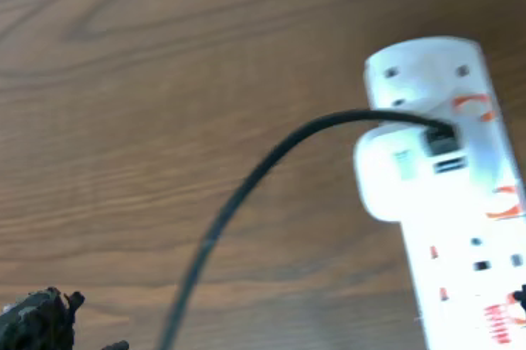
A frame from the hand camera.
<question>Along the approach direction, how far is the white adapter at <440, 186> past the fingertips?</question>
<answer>About 126 millimeters along the axis.</answer>
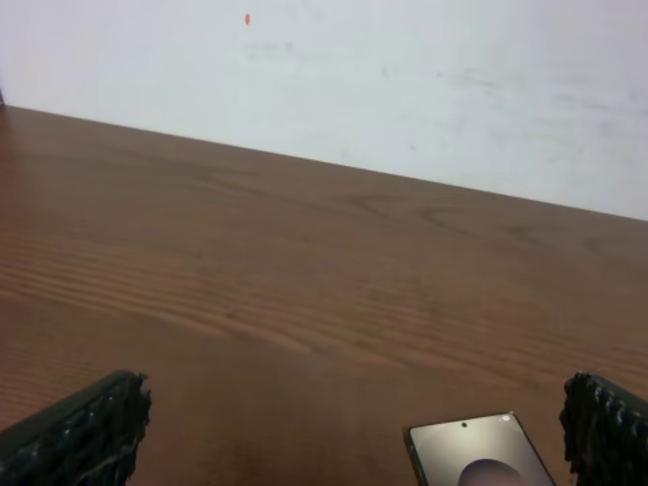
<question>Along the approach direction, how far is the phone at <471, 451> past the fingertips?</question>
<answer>About 109 millimeters along the axis.</answer>
